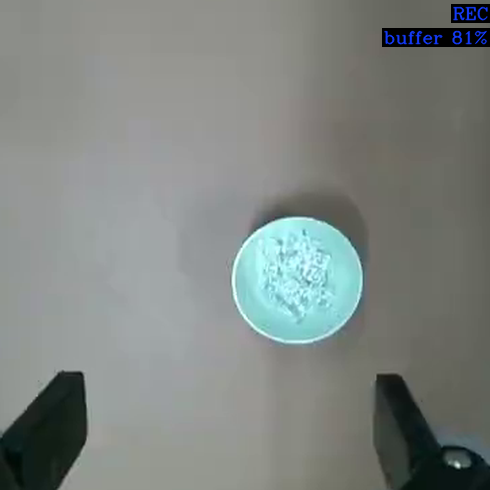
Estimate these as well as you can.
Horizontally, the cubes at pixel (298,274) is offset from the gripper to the right.
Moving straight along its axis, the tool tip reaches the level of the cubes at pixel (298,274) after 16.4 inches.
